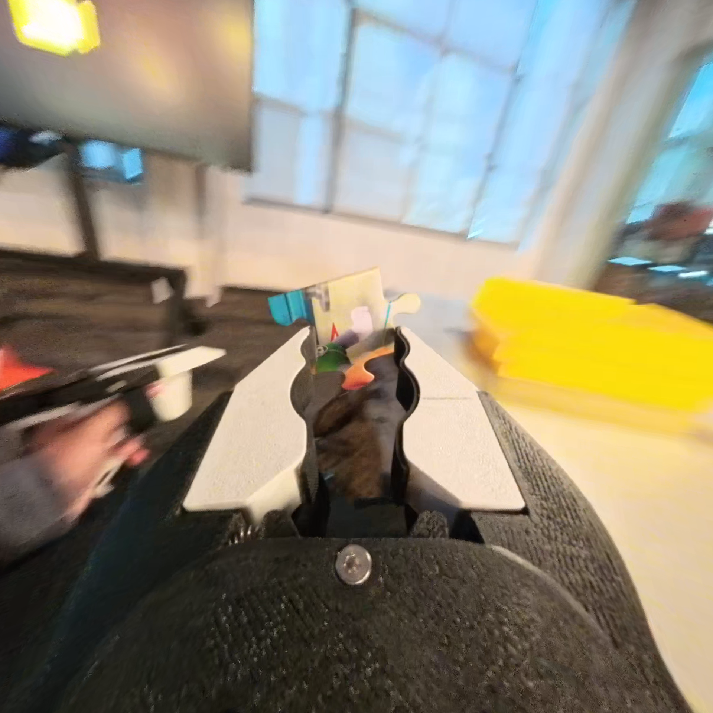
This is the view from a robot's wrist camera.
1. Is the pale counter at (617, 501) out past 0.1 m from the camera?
Yes
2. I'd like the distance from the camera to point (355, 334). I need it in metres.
Approximately 0.150 m
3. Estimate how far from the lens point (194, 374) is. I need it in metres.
Approximately 1.476 m
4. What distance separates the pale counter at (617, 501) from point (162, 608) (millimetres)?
Approximately 330 mm
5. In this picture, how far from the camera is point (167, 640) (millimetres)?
Approximately 42 mm
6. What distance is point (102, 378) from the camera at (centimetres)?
Approximately 25.6 cm
